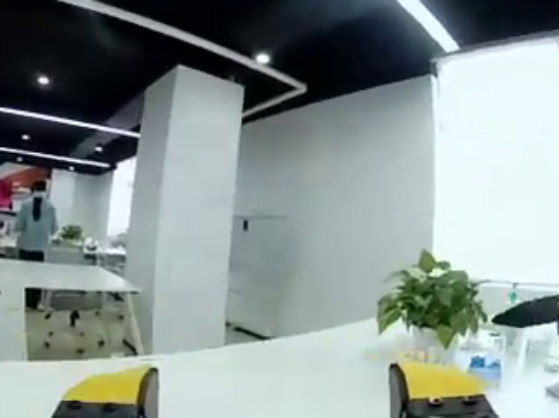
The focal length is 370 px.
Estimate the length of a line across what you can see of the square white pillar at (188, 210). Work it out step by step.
Real span ≈ 86.8 cm
Edges: (133, 206), (231, 214)
Span in the image = √((231 − 133)² + (214 − 206)²) = 98 px
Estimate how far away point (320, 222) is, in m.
3.37
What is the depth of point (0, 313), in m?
1.66
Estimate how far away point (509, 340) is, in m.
1.07
